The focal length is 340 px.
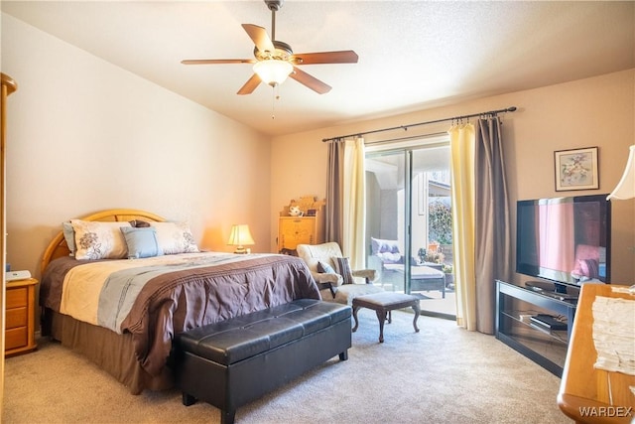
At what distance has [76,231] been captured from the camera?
3.14 m

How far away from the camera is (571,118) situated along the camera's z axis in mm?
3369

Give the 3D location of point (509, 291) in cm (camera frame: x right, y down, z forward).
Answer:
(183, 76, 322)

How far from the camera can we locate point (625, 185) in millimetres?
1986

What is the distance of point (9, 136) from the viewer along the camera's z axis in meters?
2.94

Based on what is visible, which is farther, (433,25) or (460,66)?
(460,66)

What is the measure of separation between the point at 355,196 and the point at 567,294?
2739 millimetres

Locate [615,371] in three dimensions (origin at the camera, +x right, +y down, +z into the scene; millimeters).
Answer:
(740, 397, 839)

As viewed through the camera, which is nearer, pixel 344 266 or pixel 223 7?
pixel 223 7

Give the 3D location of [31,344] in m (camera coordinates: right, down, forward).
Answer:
(-2.38, 1.10, 2.81)

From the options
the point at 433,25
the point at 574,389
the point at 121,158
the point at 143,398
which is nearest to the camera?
the point at 574,389

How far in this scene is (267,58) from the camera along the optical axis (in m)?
2.25

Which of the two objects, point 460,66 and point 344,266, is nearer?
point 460,66

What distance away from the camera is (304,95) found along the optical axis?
4094 millimetres

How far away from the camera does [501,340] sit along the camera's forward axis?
132 inches

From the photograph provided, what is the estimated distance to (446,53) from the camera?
117 inches

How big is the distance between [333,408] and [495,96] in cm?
360

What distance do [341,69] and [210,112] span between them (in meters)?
2.27

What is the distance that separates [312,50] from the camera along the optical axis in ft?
9.95

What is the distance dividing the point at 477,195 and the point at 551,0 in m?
1.94

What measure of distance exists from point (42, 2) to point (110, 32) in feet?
1.57

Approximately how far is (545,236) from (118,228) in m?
4.08

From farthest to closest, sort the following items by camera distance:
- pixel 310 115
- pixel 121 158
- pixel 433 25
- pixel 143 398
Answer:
pixel 310 115 → pixel 121 158 → pixel 433 25 → pixel 143 398
